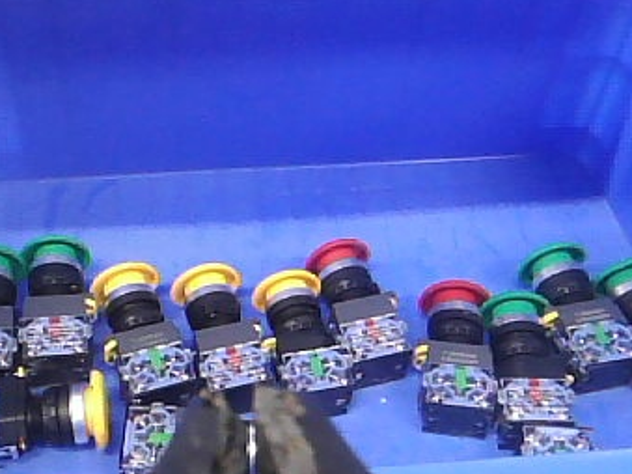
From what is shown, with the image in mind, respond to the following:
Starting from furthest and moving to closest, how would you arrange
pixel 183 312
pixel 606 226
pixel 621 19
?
pixel 606 226, pixel 621 19, pixel 183 312

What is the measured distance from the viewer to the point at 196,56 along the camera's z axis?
0.52m

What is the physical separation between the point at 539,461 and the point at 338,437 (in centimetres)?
19.9

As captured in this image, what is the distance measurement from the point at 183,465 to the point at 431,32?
46.6 cm

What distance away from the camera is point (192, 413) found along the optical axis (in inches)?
4.43

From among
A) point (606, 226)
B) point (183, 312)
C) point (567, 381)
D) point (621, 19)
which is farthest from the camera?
point (606, 226)

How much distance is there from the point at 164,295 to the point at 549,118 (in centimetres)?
27.2

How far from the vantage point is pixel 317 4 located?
0.51m

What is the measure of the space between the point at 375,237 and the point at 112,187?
16.7cm

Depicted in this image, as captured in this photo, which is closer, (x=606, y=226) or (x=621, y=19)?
(x=621, y=19)

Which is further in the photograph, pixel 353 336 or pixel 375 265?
pixel 375 265

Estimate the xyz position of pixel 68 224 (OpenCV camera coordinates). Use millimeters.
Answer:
(-150, -7, 545)

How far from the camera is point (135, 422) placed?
0.43m

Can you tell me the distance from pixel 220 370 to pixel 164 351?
3.0cm

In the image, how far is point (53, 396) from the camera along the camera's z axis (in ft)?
1.42

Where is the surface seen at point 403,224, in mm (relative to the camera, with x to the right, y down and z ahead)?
(54, -7, 570)

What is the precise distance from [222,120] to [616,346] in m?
0.26

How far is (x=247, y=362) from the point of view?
46.1 centimetres

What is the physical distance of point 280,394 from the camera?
11.7 centimetres

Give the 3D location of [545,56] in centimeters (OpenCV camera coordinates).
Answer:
(13.6, -10.8, 56.3)

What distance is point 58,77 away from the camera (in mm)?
512

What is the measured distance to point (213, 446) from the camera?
102mm

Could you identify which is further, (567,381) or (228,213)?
(228,213)
